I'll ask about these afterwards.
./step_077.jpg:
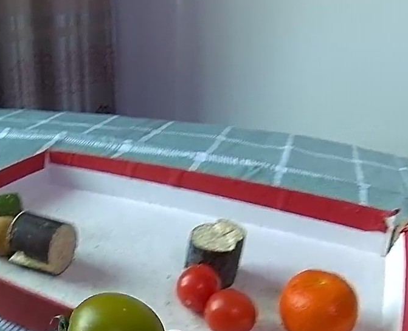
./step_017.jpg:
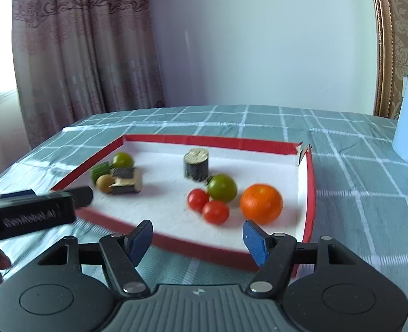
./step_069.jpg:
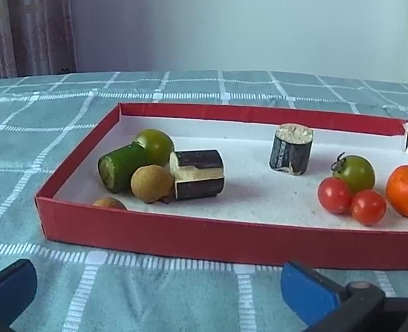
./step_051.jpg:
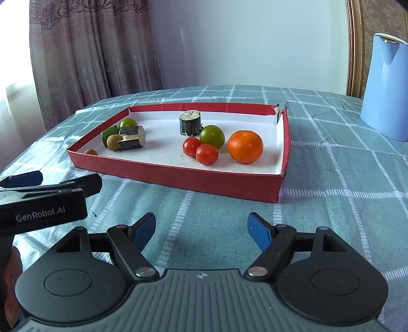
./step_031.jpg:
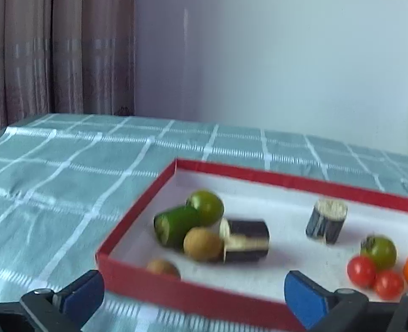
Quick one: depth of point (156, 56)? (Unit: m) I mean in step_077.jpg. 1.327
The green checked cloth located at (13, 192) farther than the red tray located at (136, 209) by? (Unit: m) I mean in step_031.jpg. 0.060
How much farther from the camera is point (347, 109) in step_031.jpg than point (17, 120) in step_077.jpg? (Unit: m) 0.365
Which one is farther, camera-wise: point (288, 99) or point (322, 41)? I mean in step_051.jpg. point (322, 41)
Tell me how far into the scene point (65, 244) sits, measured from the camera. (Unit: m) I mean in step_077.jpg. 0.272
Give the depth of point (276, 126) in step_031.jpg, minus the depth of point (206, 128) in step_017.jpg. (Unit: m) 0.699
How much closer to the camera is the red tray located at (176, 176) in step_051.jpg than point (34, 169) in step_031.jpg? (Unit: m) 0.185
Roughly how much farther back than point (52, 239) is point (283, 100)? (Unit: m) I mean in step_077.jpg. 0.925
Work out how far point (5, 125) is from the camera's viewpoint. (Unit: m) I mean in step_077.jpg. 0.645
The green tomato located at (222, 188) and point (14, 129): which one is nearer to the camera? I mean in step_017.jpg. green tomato located at (222, 188)
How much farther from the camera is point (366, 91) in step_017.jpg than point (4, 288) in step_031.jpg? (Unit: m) 0.558
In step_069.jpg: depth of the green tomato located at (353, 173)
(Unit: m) 0.269
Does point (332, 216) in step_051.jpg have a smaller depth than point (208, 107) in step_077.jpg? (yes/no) yes
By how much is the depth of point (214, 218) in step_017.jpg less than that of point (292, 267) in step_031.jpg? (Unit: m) 0.033
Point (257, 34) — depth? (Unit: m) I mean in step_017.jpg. 0.905
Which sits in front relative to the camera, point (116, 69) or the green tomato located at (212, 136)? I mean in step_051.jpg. green tomato located at (212, 136)
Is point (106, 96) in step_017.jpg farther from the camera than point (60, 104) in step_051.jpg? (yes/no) yes
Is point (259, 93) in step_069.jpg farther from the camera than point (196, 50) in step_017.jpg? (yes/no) no
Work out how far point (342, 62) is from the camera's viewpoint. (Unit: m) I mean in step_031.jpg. 0.996
